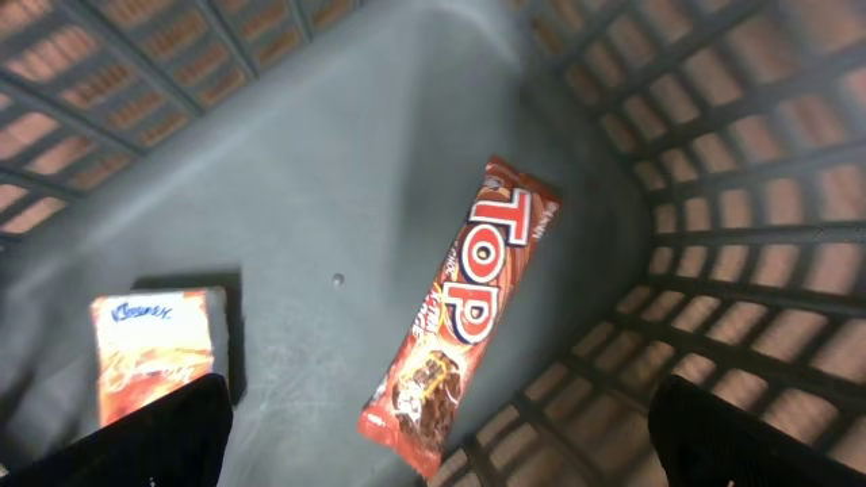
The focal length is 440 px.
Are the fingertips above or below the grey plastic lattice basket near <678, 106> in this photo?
In the photo, the fingertips are below the grey plastic lattice basket near <678, 106>.

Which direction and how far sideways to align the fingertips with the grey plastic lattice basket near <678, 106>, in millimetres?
Roughly 120 millimetres to the right.

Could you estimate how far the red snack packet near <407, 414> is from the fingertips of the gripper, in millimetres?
Distance is 158 millimetres.

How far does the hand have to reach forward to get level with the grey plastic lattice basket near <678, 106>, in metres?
The grey plastic lattice basket near <678, 106> is 0.153 metres ahead.

